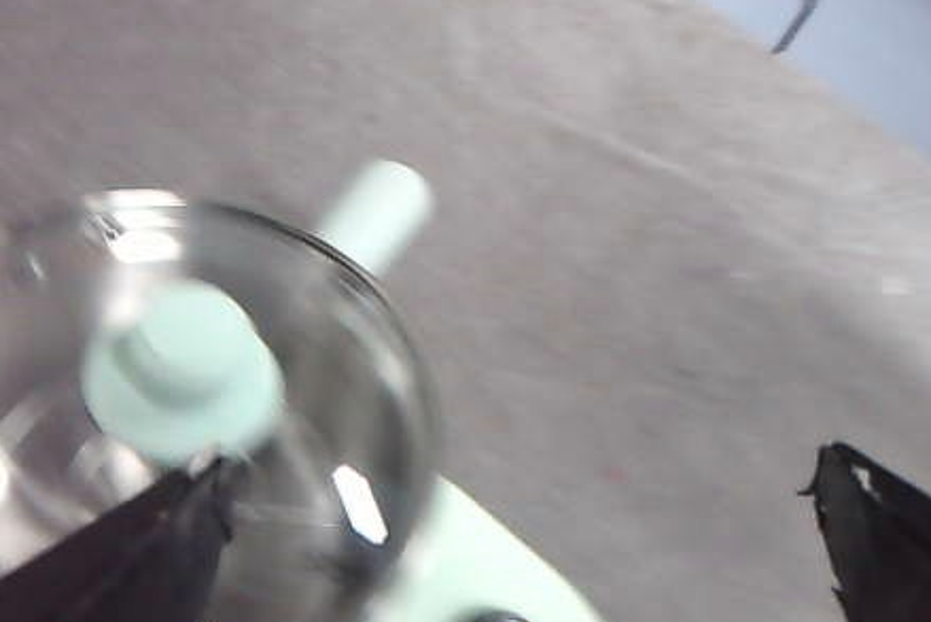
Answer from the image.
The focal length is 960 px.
Prompt: How far left/right must the TCP travel to sit in line with the lid at (1, 374)? In centimeters, please.
Response: left 15.1

Prompt: Do I correct left or right to get aligned with the green knob at (181, 368)?
Response: left

Prompt: Report the distance the green knob at (181, 368) lies ahead of the fingertips along the gripper's heading. In centimeters, please.
Response: 11.7

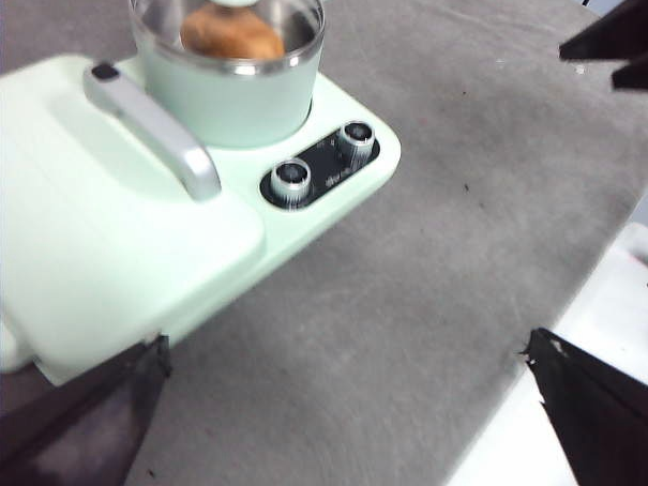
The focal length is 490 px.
Prompt: How far left/right must the TCP travel to sit in line with the potato at (229, 33)? In centimeters, please.
Response: left 9.8

Prompt: Report the distance the potato at (229, 33) lies ahead of the fingertips along the gripper's heading. In centimeters, please.
Response: 32.1

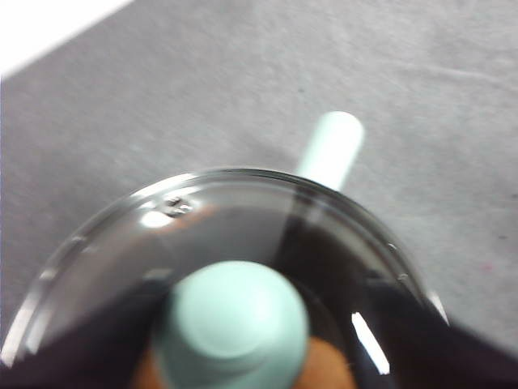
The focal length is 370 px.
Prompt: How far left/right must the TCP travel to sit in line with the knob at (231, 320)? In centimeters, please.
Response: left 1.1

